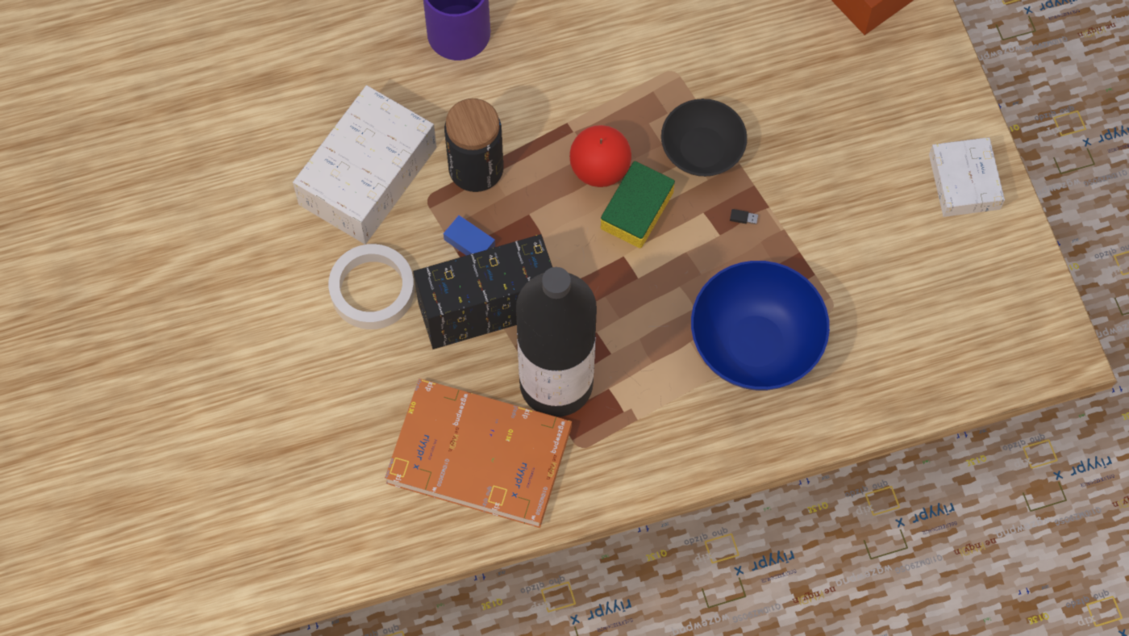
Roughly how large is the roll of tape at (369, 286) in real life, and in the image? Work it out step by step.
True size ~ 10.2 cm
Edges: (329, 286), (414, 286)
Apparent size = 414 - 329 = 85 px
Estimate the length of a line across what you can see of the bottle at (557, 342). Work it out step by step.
True size ~ 8.4 cm
Edges: (518, 342), (594, 342)
Apparent size = 594 - 518 = 76 px
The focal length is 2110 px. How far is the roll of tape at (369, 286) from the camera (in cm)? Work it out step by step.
Depth = focal length * true size / apparent size = 2110 * 10.2 / 85 = 253.2 cm
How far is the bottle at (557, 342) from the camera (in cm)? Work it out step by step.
Depth = focal length * true size / apparent size = 2110 * 8.4 / 76 = 233.2 cm
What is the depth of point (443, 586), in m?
3.294
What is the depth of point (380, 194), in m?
2.533
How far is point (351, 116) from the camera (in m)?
2.572
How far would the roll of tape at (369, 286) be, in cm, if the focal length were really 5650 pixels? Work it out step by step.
Depth = focal length * true size / apparent size = 5650 * 10.2 / 85 = 678.0 cm
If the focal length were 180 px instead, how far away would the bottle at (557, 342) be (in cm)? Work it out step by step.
Depth = focal length * true size / apparent size = 180 * 8.4 / 76 = 19.9 cm
